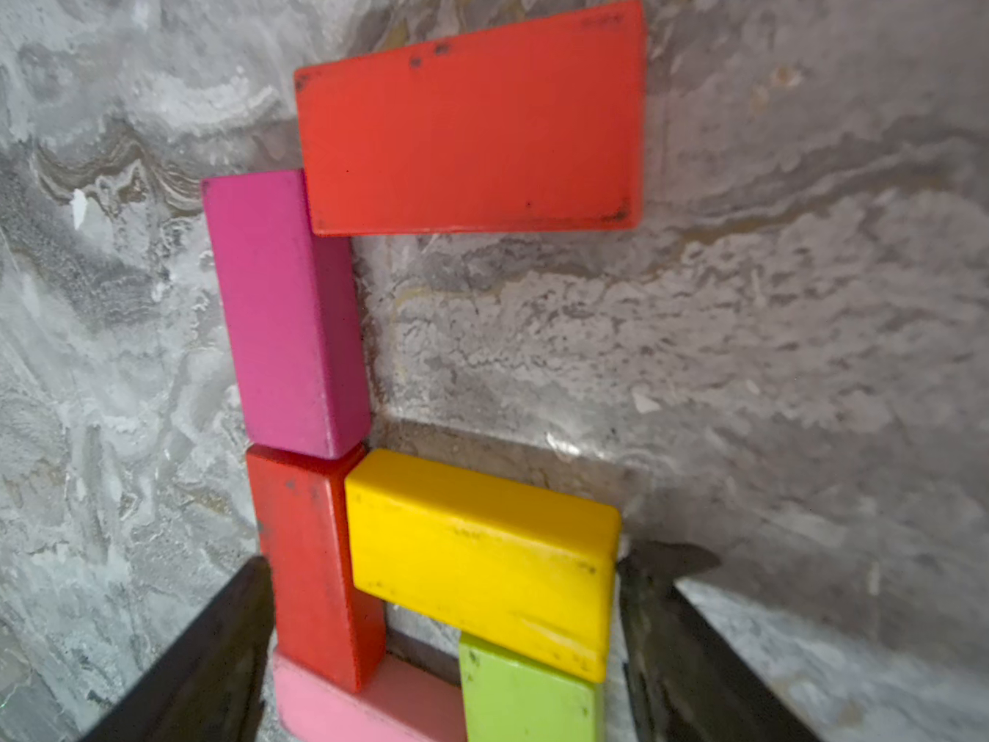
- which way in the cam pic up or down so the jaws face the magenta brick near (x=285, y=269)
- Up.
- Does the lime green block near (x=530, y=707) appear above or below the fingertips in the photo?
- Below.
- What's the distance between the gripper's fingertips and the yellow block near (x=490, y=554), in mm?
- 10 mm.
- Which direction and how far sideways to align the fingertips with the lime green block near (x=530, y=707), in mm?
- Right: 17 mm.
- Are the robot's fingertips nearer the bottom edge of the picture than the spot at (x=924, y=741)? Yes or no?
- No.
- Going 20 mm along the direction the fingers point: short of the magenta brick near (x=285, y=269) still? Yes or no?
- Yes.
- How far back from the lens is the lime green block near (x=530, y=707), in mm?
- 107 mm.
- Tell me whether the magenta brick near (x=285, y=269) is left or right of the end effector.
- Left.
